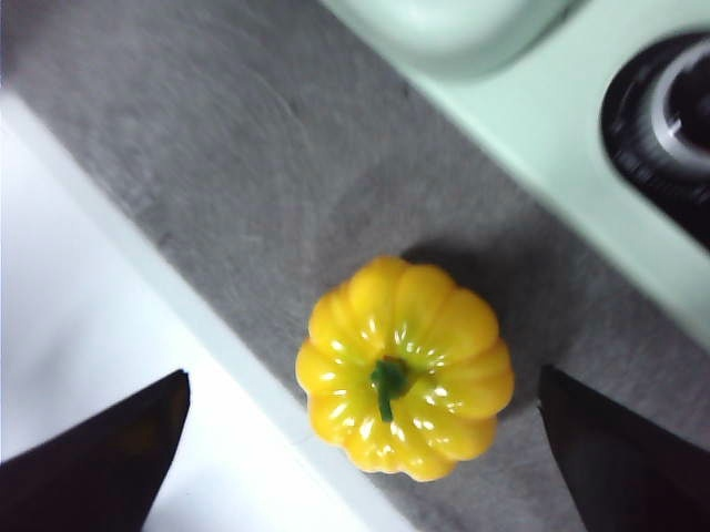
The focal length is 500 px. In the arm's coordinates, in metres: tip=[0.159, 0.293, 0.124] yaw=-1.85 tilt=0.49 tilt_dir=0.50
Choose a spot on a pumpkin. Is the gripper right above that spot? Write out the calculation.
Pumpkin: at (405, 367)
Going straight down, the gripper lands at: (421, 344)
Gap right in the picture ≈ -0.006 m
Gap up in the picture ≈ -0.009 m
Picture right, in the arm's axes = (cos(yaw), sin(yaw)) = (cos(-1.85), sin(-1.85)) = (-0.276, -0.961)
Picture up, in the arm's axes = (-sin(yaw), cos(yaw)) = (0.961, -0.276)
Move = gap right · picture right + gap up · picture up = -0.006 · (-0.276, -0.961) + (-0.009) · (0.961, -0.276) = (-0.007, 0.008) m
Target = tip + move = (0.159, 0.293) + (-0.007, 0.008) = (0.152, 0.301) m
Length of the move = √((-0.007)² + 0.008²) = 0.011 m
Lined up (within 0.02 m)? 0.011 < 0.02, so yes
